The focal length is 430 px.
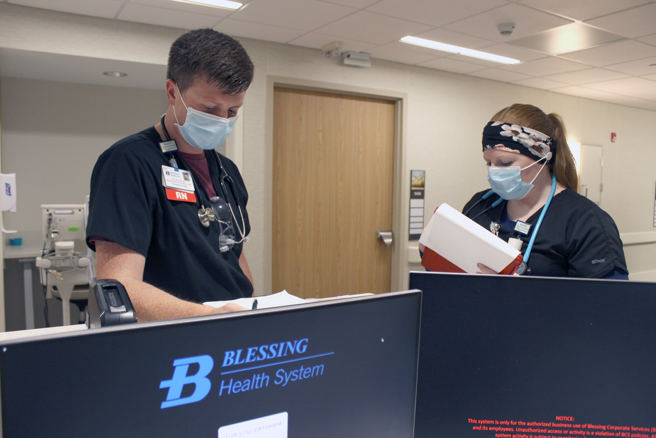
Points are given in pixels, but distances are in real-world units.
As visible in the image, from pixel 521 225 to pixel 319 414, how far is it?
3.97 feet

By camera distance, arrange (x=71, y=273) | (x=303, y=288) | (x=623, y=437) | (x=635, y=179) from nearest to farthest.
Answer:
1. (x=623, y=437)
2. (x=71, y=273)
3. (x=303, y=288)
4. (x=635, y=179)

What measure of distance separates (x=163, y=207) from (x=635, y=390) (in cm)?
112

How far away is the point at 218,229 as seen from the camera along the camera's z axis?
1336mm

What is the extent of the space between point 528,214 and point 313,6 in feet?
6.58

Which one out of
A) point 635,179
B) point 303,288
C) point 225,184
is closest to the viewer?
point 225,184

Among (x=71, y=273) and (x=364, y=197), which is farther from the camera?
(x=364, y=197)

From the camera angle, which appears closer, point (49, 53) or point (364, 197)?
point (49, 53)

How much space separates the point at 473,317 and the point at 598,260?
0.81 metres

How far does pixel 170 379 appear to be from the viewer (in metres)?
0.45

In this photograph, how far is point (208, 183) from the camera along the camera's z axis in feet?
4.60

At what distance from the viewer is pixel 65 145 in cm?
396

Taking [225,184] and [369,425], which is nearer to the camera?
[369,425]

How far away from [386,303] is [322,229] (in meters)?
3.37

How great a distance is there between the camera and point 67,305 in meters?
3.37

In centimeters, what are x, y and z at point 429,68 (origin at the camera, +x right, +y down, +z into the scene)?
(102, -152, 434)

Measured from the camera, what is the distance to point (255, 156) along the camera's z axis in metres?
3.49

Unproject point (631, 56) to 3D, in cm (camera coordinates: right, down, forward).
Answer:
(273, -146, 387)

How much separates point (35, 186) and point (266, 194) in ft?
7.11

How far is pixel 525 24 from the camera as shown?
10.2ft

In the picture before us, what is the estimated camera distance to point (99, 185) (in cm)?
110

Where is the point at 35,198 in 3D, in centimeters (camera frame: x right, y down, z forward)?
(-265, -19, 390)

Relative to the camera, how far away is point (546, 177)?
159cm
